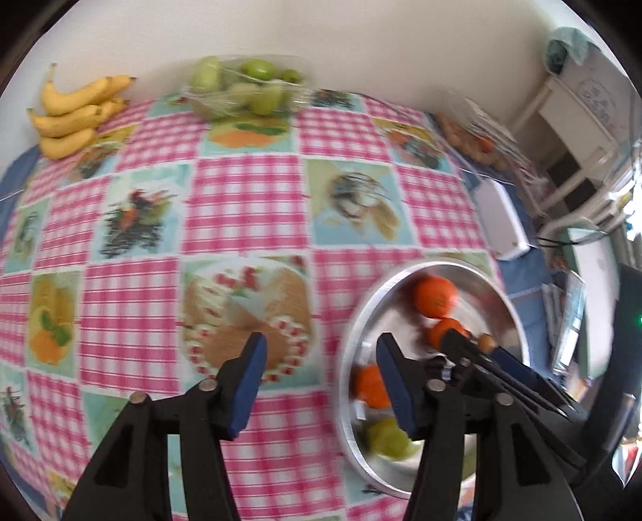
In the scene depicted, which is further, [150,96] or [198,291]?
[150,96]

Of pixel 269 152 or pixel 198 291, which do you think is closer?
pixel 198 291

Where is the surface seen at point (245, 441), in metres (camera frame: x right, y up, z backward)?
(-0.060, -0.134, -0.159)

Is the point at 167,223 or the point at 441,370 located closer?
the point at 441,370

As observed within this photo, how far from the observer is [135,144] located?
234 millimetres

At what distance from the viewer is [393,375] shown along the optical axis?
9.3 centimetres

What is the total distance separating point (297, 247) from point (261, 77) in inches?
10.05

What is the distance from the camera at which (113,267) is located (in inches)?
7.14

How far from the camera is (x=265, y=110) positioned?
27.5cm

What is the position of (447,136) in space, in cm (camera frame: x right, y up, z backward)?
(23.1, 25.2, -34.9)

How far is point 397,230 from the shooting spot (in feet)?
0.846

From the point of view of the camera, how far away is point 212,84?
22.4 cm

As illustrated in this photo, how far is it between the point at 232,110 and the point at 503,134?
1.454 feet

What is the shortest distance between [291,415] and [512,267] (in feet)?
1.161

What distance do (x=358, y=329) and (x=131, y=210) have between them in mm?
260

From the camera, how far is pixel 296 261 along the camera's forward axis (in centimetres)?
22.1

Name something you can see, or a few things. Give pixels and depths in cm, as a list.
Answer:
- bowl (431,352): 21.6 cm

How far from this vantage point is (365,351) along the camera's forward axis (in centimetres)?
20.1
